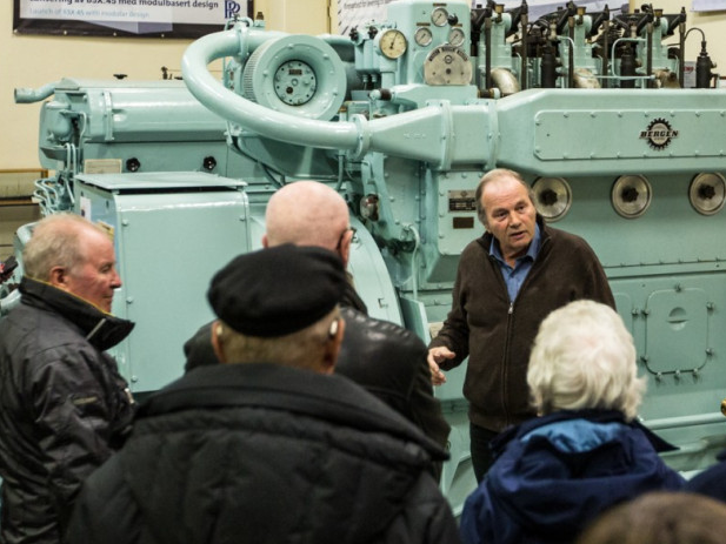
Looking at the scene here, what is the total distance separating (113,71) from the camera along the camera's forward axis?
11.7 m

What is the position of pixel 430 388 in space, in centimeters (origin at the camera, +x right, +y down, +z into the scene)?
(14, 24, 234)

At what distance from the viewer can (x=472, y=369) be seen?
364 cm

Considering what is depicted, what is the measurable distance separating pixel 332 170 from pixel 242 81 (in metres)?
0.55

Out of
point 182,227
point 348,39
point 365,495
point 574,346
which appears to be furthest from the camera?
point 348,39

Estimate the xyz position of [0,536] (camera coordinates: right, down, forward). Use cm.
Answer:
(-82, 60, 267)

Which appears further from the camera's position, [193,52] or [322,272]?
[193,52]

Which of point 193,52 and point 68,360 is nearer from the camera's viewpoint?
point 68,360

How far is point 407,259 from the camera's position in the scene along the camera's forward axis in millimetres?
4463

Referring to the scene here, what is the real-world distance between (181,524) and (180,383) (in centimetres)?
20

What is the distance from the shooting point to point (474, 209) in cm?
428

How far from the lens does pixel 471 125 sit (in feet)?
13.7

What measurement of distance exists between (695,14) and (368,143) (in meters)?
3.72

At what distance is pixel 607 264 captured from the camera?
173 inches

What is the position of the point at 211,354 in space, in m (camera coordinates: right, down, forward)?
(-0.29, 0.16, 2.21)

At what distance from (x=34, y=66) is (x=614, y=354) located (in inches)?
410

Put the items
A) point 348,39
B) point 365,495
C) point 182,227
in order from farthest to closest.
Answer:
point 348,39 → point 182,227 → point 365,495

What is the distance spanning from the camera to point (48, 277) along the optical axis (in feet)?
8.80

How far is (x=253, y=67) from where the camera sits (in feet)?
15.5

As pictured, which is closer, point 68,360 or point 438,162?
point 68,360

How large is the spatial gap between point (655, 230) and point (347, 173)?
1313 millimetres

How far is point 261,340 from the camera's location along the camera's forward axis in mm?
1648

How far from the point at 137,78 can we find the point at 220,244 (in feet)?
26.2
